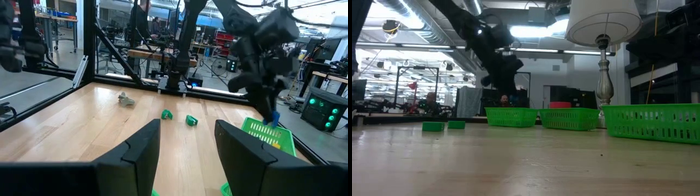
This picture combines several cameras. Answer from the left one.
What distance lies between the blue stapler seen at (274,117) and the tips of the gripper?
roughly 35.4cm

